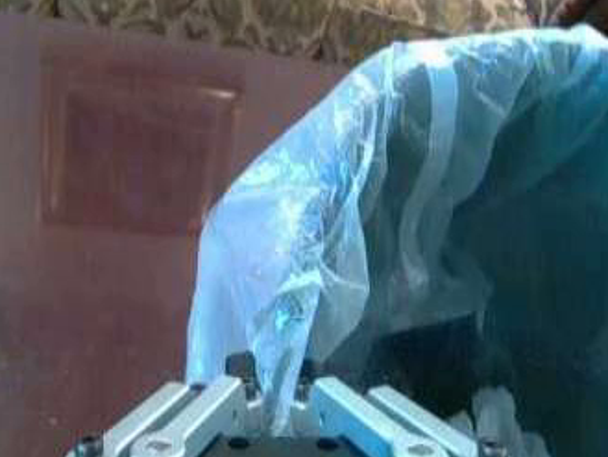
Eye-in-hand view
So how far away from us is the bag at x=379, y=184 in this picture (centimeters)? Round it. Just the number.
24
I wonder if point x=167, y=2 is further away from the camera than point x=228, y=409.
yes
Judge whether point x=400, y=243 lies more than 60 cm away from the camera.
no
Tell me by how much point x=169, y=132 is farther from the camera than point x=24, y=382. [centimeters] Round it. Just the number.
24
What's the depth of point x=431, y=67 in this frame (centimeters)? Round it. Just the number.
25
